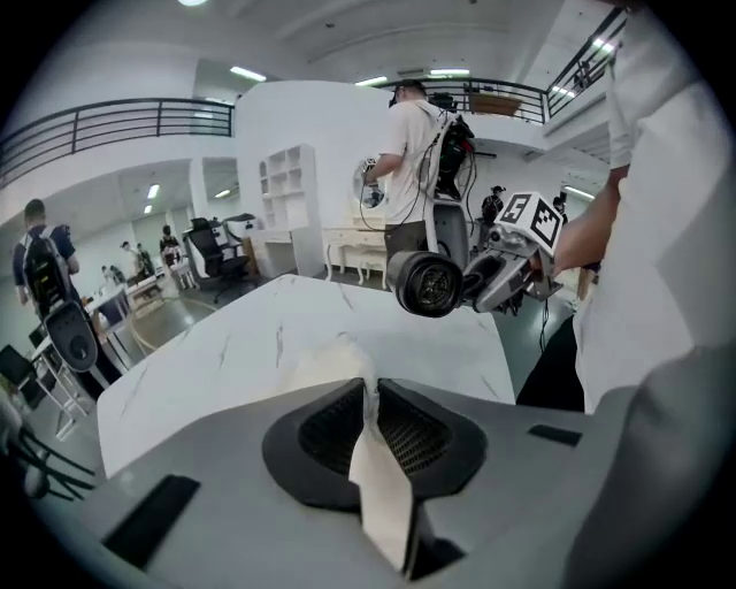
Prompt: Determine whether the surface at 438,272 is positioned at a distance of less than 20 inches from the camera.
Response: yep

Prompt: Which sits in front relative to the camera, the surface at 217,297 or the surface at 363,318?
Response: the surface at 363,318

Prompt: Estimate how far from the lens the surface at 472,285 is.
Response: 9.6 inches

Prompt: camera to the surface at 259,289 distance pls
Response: 20.6 inches

